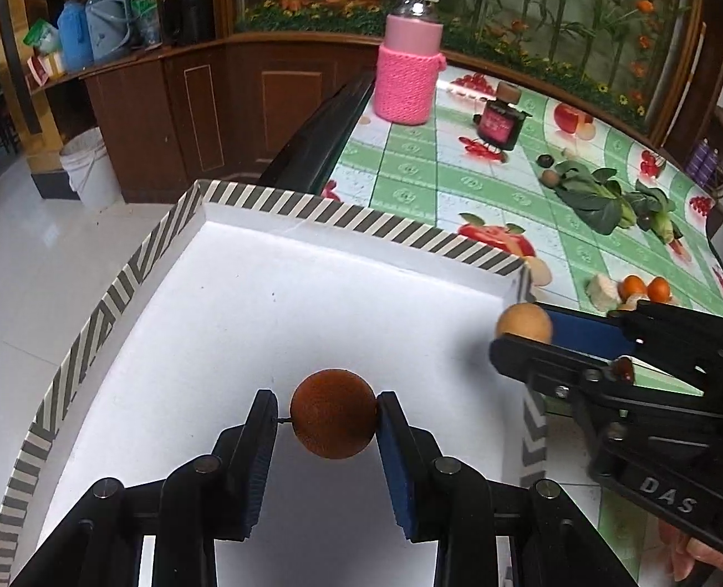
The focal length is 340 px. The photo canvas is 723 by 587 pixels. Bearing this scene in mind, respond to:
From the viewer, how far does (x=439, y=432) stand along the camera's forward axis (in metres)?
0.163

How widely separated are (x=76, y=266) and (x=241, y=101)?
1000 mm

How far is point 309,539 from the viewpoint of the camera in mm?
120

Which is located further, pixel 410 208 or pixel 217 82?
pixel 217 82

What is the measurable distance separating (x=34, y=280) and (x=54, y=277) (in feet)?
0.484

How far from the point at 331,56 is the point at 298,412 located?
1252 mm

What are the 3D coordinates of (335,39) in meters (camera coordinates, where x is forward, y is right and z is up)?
(0.926, -0.061, 0.867)

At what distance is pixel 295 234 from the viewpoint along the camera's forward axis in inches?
8.74

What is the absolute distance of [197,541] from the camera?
0.046m

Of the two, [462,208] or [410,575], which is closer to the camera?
[410,575]

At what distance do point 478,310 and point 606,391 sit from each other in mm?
131

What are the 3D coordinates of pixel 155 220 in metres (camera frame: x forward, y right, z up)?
(1.302, -0.904, 0.346)

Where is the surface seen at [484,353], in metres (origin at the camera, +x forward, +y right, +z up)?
(0.197, 0.076, -0.035)

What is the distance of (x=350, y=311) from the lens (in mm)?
200

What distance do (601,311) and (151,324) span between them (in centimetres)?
34.5

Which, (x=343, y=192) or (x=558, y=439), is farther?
(x=343, y=192)

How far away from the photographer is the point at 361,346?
0.611ft

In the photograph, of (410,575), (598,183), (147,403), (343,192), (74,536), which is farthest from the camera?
(598,183)

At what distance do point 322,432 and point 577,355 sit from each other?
0.097 meters

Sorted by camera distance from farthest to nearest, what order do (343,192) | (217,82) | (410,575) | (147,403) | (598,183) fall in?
(217,82) > (598,183) > (343,192) > (147,403) > (410,575)

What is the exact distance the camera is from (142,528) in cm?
5.4

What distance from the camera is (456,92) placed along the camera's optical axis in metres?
0.490

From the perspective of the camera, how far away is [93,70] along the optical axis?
0.794 m
